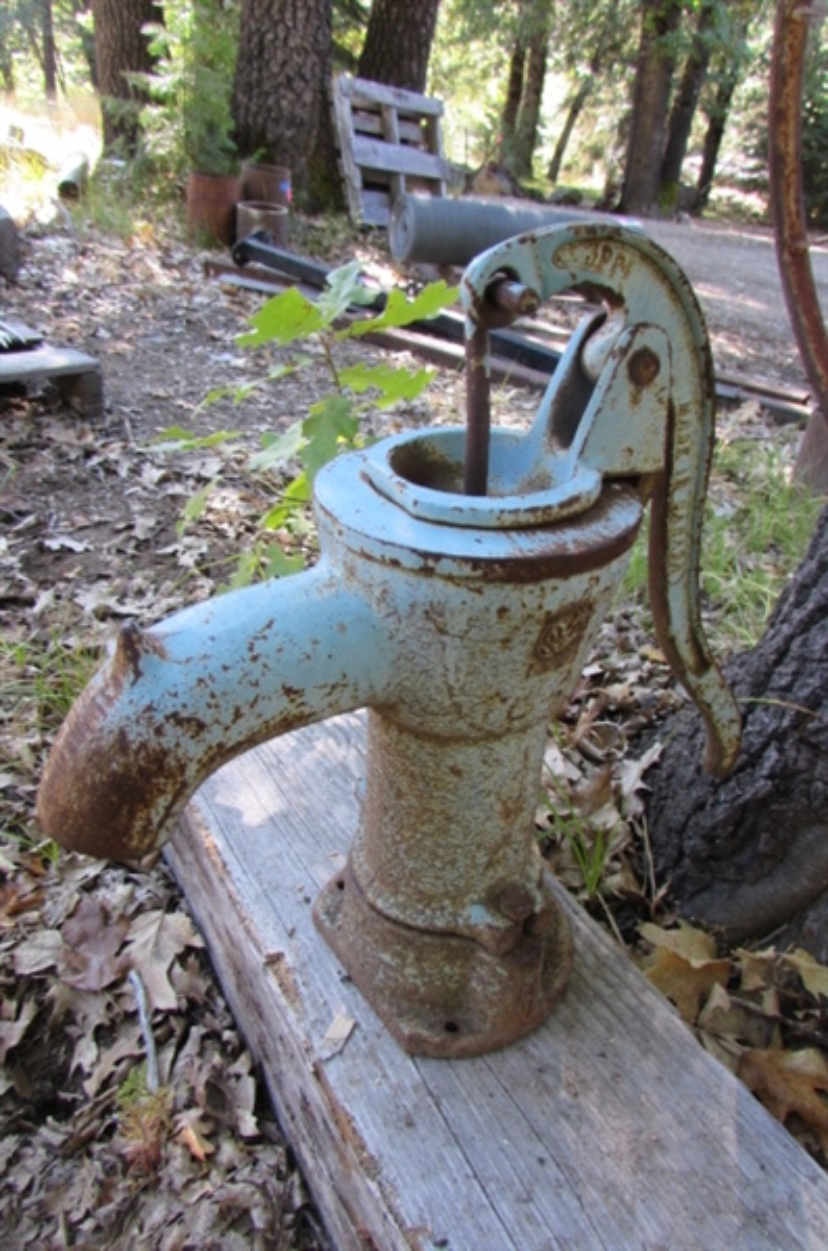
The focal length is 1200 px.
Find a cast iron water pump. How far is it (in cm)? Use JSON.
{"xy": [441, 645], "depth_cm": 56.7}
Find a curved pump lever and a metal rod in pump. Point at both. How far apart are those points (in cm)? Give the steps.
Curved pump lever: pixel (624, 415), depth ≈ 58.6 cm
Metal rod in pump: pixel (478, 370), depth ≈ 58.5 cm
Gap in the image plane ≈ 7.5 cm
Depth gap = 58.6 - 58.5 = 0.1 cm
Total distance = √(gap in the image plane² + depth gap²) = √(7.5² + 0.1²) = 7.5 cm
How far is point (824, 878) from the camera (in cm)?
75.2
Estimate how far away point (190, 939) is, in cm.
80.4
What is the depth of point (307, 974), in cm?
68.2
